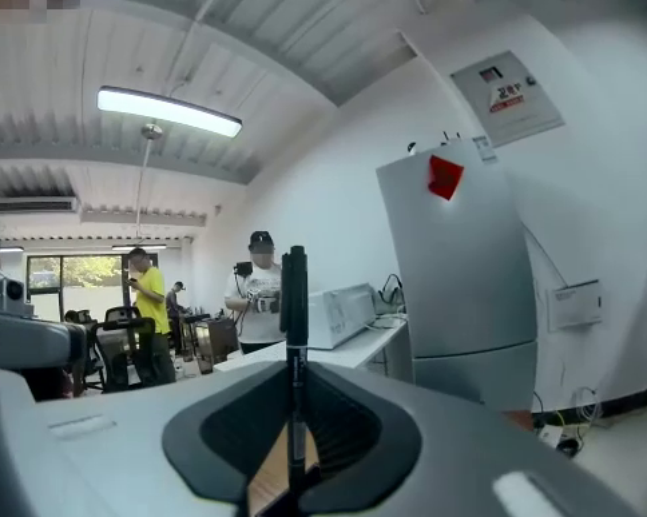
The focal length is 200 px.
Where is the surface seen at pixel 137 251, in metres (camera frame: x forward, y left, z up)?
(1.612, 1.953, 0.075)

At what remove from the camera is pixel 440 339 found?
72.7cm

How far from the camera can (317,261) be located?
1954 mm

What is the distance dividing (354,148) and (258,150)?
4.497ft

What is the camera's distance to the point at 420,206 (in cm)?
77.8

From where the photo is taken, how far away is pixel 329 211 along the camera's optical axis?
1854 millimetres

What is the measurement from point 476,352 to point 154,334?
2.114 m

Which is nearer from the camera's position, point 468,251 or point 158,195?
point 468,251

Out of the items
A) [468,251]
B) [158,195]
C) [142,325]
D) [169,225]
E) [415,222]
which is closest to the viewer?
[468,251]

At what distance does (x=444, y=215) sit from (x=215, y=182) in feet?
9.028

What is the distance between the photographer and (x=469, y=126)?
100.0 centimetres

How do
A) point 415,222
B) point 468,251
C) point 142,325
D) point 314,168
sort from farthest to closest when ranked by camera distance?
point 314,168 > point 142,325 > point 415,222 > point 468,251

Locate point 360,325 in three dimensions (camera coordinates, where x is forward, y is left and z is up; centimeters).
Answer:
(100.9, -19.2, -34.2)

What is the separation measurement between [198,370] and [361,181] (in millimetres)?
3276

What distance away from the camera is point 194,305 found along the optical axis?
14.142ft

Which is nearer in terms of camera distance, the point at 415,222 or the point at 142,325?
the point at 415,222

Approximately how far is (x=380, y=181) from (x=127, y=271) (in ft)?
19.125

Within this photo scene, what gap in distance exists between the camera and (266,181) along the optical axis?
8.112 feet

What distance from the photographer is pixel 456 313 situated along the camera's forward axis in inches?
27.74

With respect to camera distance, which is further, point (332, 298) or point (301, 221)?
point (301, 221)

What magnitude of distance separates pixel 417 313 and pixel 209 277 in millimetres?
4013

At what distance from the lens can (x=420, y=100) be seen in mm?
1278

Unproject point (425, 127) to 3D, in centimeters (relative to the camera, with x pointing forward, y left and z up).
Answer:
(128.2, -77.4, 95.8)
